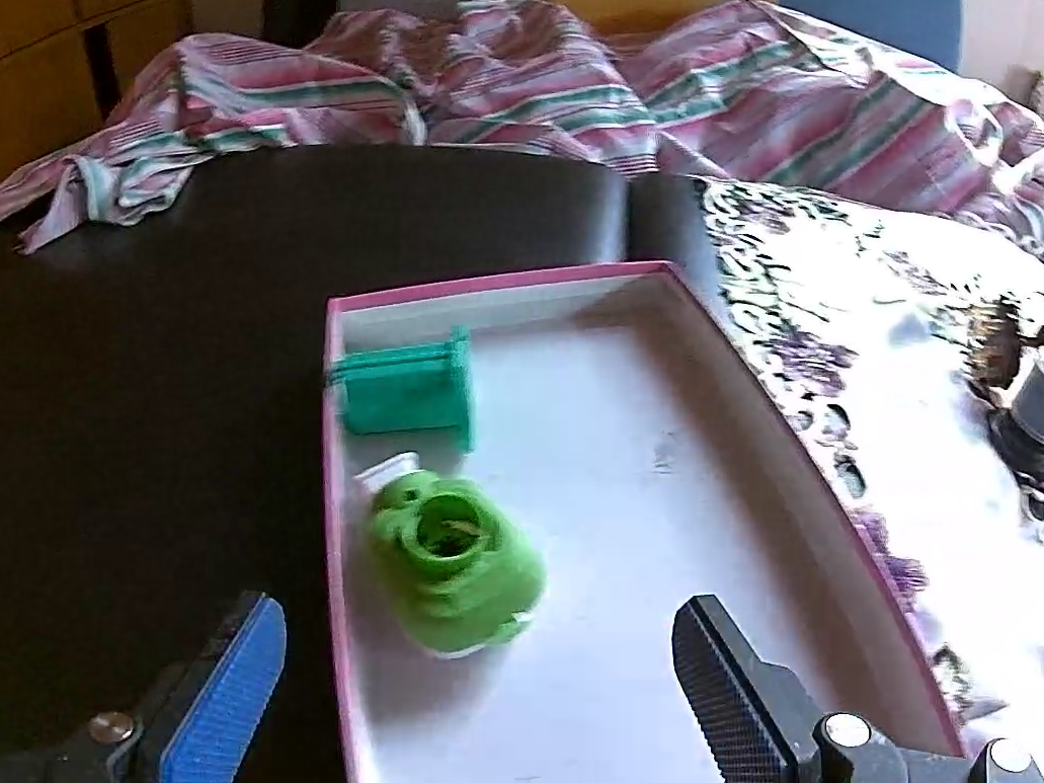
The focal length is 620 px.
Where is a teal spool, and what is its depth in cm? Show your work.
Pixel: (407, 392)
Edges: (338, 397), (471, 389)
Size in the image = √((471 - 338)² + (397 - 389)²) = 133 px
Actual size ≈ 5.9 cm
Depth = focal length × actual size / size in the image = 620 × 5.9 / 133 = 27.5 cm
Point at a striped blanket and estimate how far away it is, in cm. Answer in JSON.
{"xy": [532, 98], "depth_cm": 64.6}
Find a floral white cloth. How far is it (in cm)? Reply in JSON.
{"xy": [886, 331], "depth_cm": 34.7}
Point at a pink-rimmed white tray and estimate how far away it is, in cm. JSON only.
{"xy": [768, 418], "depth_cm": 25.7}
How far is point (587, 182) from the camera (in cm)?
49.8
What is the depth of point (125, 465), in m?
0.284
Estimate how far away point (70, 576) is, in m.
0.237
